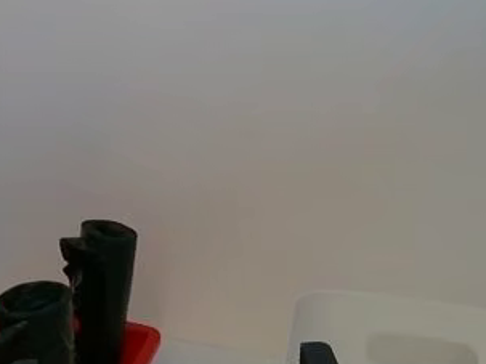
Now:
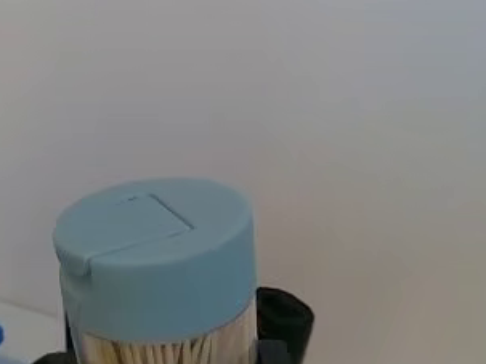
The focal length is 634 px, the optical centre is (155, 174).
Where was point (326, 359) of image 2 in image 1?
[176, 302]
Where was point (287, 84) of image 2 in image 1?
[118, 59]
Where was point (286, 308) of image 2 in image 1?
[114, 232]
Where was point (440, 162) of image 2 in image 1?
[242, 115]
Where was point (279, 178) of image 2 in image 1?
[120, 142]
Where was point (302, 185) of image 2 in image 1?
[139, 146]
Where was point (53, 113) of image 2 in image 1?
out of view
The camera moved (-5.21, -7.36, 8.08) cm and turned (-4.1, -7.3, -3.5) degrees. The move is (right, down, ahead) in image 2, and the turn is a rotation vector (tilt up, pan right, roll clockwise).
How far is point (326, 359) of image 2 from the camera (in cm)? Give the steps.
Match in image 1: (176, 302)
Lens distortion: small
With the camera's turn undone = (176, 302) rotated by (4.1, 7.3, 3.5) degrees = (250, 260)
Disparity in y = 260 - 359 = -99 px
Pixels from centre = 260 - 174 = 86 px
Depth = (focal length * move down - pixels from centre * move ahead) / disparity = (634 * (-7.36) - 86 * 8.08) / (-99) = (-4666.24 - 694.88) / (-99) = -5361.12 / (-99) = 54.2 cm
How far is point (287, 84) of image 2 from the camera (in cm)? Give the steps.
Match in image 1: (118, 59)
Lens distortion: small
With the camera's turn undone = (118, 59) rotated by (4.1, 7.3, 3.5) degrees = (208, 12)
Disparity in x = 208 - 287 = -79 px
Pixels from centre = 208 - 155 = 53 px
Depth = (focal length * move right - pixels from centre * move ahead) / disparity = (634 * (-5.21) - 53 * 8.08) / (-79) = (-3303.14 - 428.24) / (-79) = -3731.38 / (-79) = 47.2 cm
